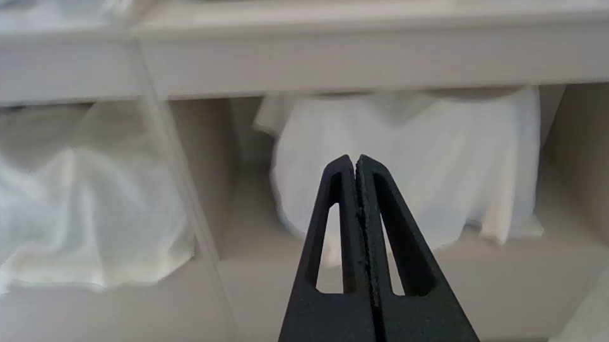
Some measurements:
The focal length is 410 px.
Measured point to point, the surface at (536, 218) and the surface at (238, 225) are 26.3 inches apart.
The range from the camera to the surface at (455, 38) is 21.2 inches.
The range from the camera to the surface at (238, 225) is 36.6 inches.
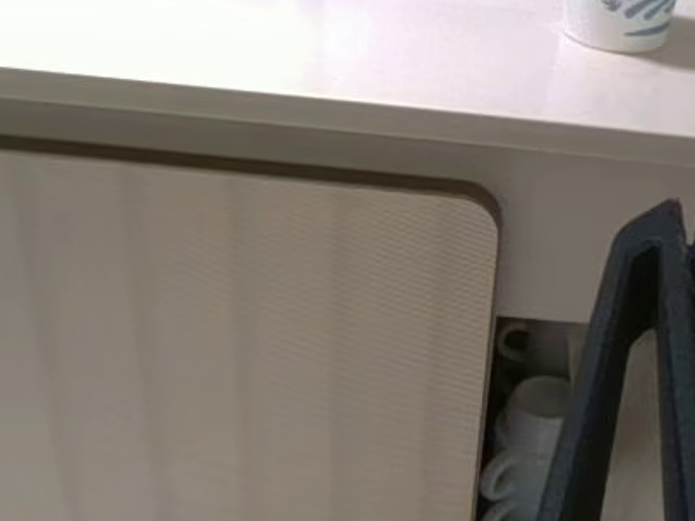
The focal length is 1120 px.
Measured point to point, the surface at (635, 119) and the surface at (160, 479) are 11.8 inches apart.
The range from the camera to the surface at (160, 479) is 23.5 inches.
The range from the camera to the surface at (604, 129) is 18.4 inches.
